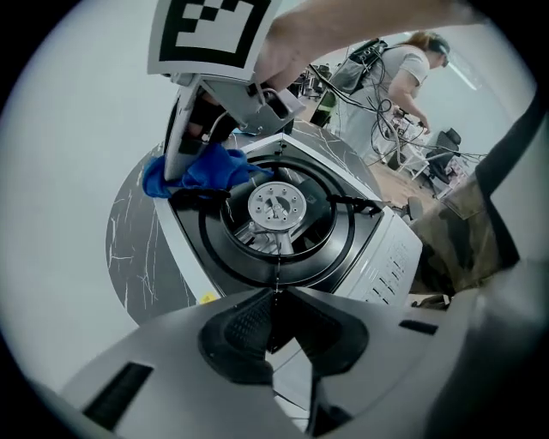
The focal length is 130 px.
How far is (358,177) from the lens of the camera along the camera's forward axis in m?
0.31

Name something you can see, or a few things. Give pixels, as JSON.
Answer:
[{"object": "round black burner ring", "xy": [250, 251]}]

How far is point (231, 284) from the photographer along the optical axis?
0.10 meters

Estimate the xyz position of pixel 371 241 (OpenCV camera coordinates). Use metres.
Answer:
(0.110, 0.023, 0.131)

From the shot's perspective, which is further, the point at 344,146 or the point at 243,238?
the point at 344,146

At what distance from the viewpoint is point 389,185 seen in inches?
57.68

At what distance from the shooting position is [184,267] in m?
0.11

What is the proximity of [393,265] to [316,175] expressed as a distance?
15.1 centimetres

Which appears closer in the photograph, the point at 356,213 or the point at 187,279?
the point at 187,279

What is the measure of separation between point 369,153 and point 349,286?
2.59 m

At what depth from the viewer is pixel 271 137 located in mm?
222

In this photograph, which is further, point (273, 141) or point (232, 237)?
point (273, 141)

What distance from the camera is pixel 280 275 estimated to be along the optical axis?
0.11m

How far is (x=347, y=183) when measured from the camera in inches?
6.75

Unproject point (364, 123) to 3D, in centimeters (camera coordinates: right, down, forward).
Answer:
(133.2, -151.4, 146.6)

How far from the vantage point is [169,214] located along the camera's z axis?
0.13m

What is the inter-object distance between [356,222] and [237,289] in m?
0.15

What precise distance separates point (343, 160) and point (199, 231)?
40.7cm
